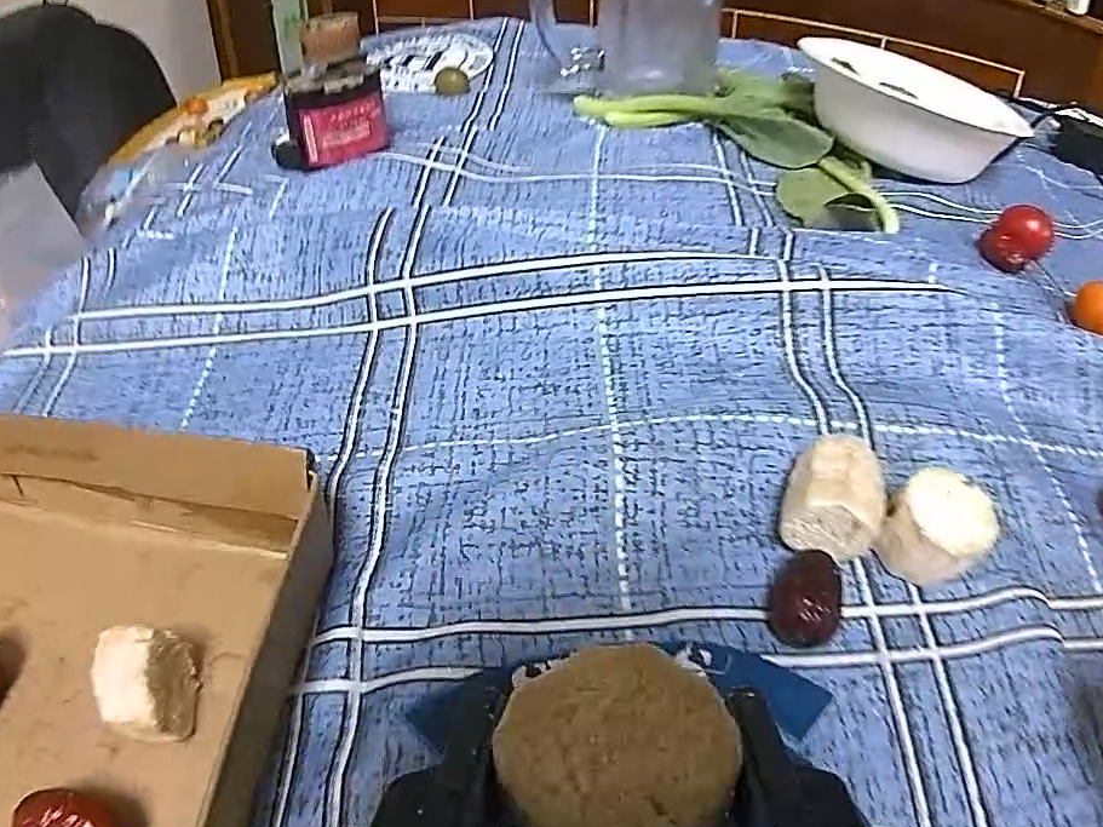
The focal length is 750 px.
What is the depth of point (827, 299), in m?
0.27
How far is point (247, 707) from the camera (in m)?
0.14
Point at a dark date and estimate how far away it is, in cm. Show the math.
Pixel: (804, 597)
Edges: (803, 551), (803, 648)
Span in the image = 648 - 551 = 97 px
Actual span ≈ 2.6 cm
Depth = focal length · actual span / span in the image = 750 · 2.6 / 97 = 20.1 cm
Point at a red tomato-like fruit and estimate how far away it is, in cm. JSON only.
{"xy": [1018, 236], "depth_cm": 33.3}
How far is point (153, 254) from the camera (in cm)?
27.2
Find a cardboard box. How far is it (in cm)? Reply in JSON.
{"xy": [15, 460], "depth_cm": 18.5}
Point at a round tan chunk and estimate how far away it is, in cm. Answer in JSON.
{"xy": [616, 753], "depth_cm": 9.4}
